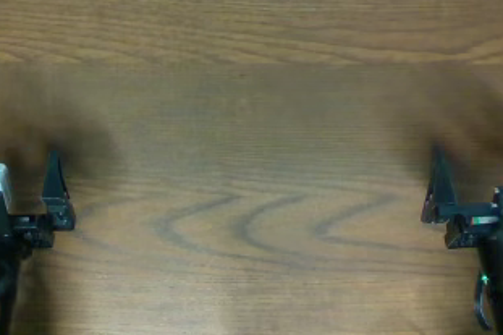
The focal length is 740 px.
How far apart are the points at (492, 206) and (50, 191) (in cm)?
41.8
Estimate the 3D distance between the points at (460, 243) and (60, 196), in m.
0.394
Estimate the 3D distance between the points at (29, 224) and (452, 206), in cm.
39.7
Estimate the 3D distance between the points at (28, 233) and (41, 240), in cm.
2.2
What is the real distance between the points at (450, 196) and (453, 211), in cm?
1.4
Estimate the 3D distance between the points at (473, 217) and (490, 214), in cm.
1.7
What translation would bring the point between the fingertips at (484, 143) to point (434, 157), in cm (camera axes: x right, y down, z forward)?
-5.2, 1.5, -0.1
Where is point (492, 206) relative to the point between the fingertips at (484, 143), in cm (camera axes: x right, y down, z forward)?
-1.6, 5.6, -6.3
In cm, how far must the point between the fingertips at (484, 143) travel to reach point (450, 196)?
9.1
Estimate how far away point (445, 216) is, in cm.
71.5
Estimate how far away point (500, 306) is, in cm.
67.9
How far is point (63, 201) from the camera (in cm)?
69.6
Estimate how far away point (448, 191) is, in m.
0.711
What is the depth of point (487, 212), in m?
0.697
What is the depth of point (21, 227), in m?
0.683
